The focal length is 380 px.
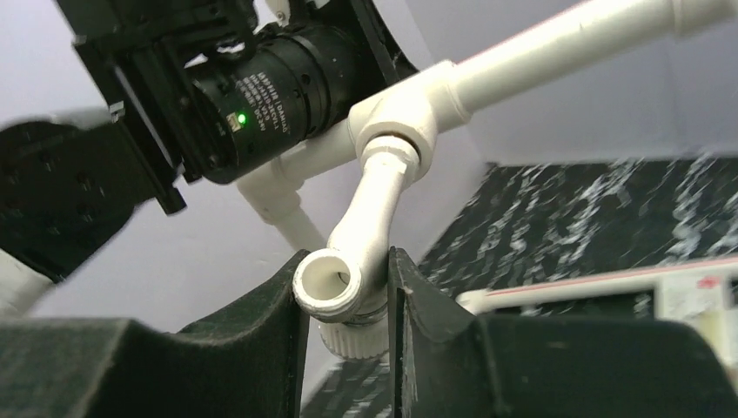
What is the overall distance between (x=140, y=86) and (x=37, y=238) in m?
0.077

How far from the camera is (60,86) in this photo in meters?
0.456

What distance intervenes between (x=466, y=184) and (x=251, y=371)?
877 mm

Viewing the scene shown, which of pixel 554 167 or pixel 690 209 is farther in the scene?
pixel 554 167

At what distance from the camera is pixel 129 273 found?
20.08 inches

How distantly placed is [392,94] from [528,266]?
1.581 feet

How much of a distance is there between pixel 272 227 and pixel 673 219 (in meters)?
0.590

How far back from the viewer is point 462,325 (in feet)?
0.238

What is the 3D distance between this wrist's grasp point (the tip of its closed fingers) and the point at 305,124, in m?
0.088

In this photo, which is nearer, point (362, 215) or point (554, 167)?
point (362, 215)

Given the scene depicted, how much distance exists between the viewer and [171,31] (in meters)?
0.152

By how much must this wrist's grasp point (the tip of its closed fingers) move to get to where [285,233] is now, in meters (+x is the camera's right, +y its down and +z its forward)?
(-0.056, -0.002, 0.140)

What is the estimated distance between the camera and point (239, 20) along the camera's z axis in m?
0.165

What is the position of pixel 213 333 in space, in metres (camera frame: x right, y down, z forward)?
(-0.028, 0.022, 0.068)

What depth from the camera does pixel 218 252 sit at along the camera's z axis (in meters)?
0.578

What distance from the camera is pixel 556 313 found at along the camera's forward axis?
1.630 feet

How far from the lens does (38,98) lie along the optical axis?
1.462 ft

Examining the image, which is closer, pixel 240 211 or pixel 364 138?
pixel 364 138

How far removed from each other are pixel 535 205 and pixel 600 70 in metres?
0.245

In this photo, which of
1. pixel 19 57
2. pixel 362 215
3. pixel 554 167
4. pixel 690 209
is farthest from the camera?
pixel 554 167

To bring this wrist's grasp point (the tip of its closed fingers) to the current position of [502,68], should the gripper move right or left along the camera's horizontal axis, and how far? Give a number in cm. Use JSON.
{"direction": "right", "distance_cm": 6.8}

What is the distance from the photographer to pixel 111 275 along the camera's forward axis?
498 millimetres

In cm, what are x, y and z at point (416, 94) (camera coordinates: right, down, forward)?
(2.3, -5.8, 18.5)

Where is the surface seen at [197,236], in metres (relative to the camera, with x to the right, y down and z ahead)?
(-0.256, 0.035, 0.559)

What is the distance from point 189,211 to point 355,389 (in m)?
0.366

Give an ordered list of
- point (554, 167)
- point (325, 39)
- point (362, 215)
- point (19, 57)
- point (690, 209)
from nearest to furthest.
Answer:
point (362, 215) → point (325, 39) → point (19, 57) → point (690, 209) → point (554, 167)

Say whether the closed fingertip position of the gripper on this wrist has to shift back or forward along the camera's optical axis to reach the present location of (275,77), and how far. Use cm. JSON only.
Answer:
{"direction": "forward", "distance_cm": 3.1}
